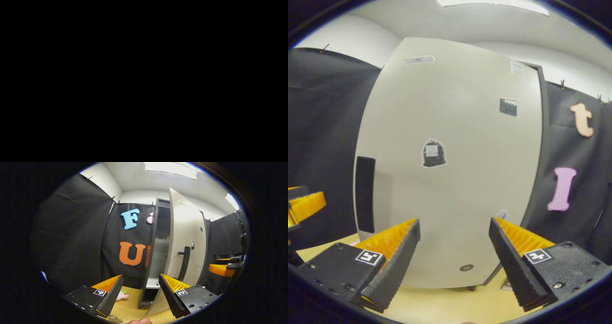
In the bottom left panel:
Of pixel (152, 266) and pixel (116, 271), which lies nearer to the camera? Pixel (152, 266).
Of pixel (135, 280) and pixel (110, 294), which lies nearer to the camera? Pixel (110, 294).
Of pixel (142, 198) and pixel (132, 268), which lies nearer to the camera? Pixel (132, 268).
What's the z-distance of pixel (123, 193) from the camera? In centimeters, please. Around 140.3 centimetres.
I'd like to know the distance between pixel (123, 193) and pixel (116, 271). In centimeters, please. Around 202.1 centimetres.
